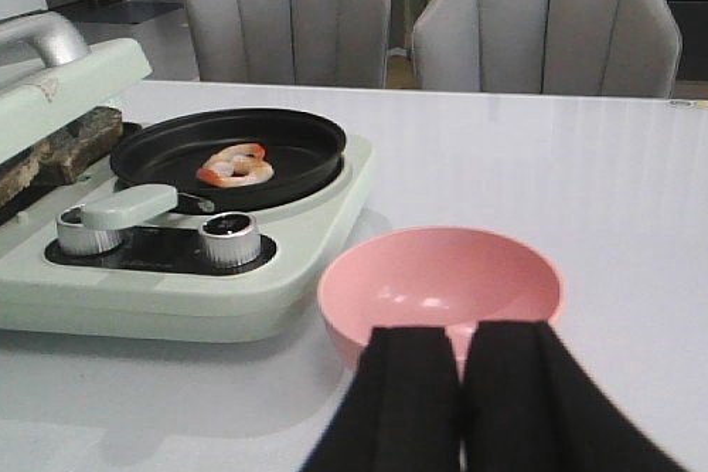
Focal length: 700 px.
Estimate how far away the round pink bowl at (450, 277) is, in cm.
36.3
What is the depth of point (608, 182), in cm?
64.7
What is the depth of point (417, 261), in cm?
41.3
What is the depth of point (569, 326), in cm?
43.8
